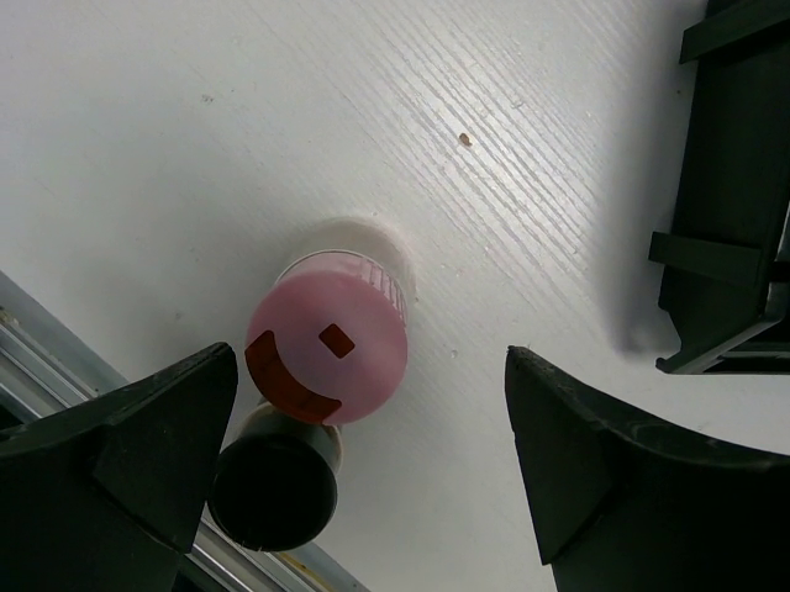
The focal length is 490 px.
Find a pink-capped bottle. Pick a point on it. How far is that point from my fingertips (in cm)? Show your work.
Where the fingertips would meet: pixel (368, 355), depth ≈ 14.9 cm
Pink-capped bottle: pixel (327, 348), depth ≈ 14.2 cm
Ahead = object depth - fingertip depth = 14.2 - 14.9 = -0.7 cm
Right of the fingertips ≈ -1.2 cm
Down from the fingertips ≈ -0.3 cm
Distance = sqrt(ahead^2 + right^2 + down^2) = sqrt((-0.7)^2 + (-1.2)^2 + (-0.3)^2) = 1.4 cm
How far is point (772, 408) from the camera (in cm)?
25.9
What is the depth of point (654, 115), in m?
0.225
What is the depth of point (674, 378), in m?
0.254
